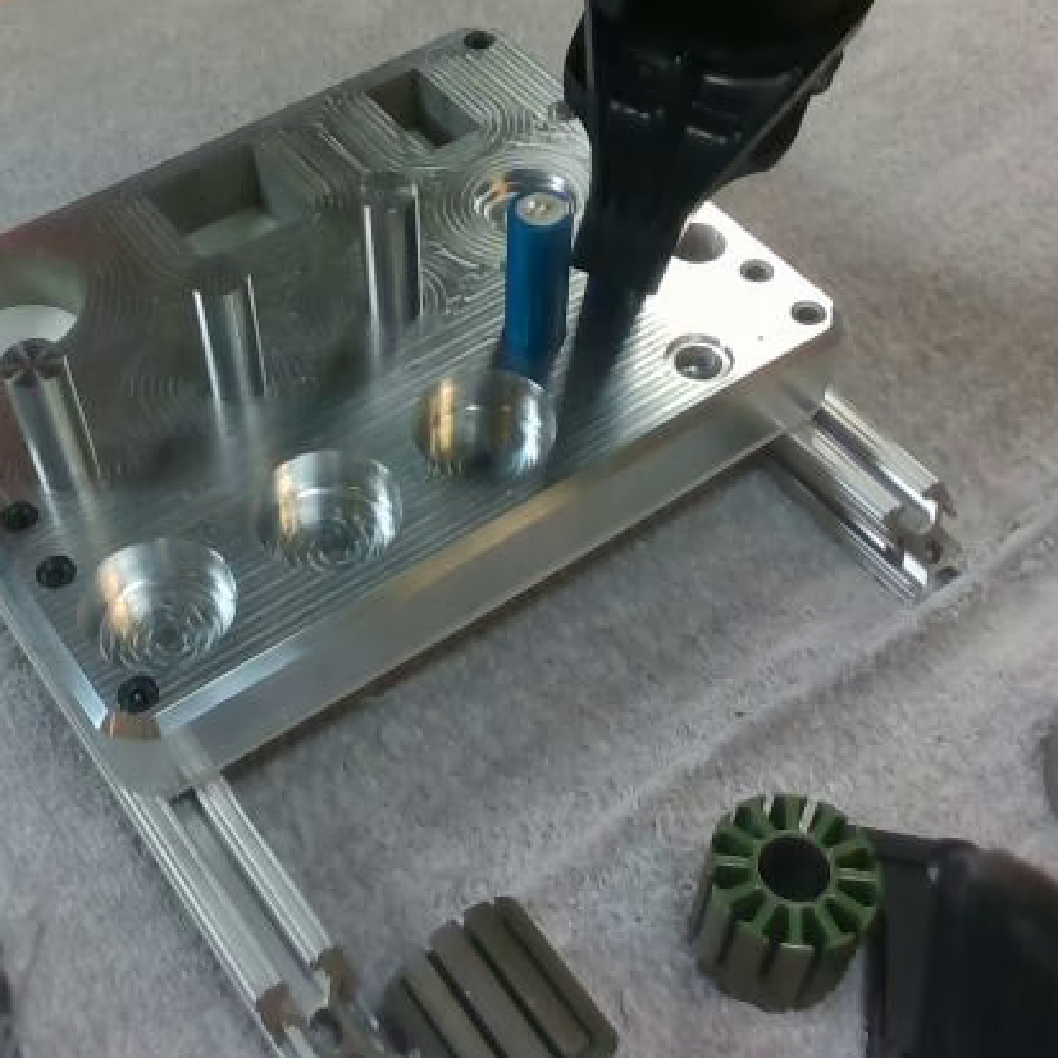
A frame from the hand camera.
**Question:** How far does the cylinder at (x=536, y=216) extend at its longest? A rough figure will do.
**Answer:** 47 millimeters

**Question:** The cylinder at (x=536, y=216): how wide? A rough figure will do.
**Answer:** 16 millimeters

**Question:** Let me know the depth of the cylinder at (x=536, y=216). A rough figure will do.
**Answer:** 404 millimeters

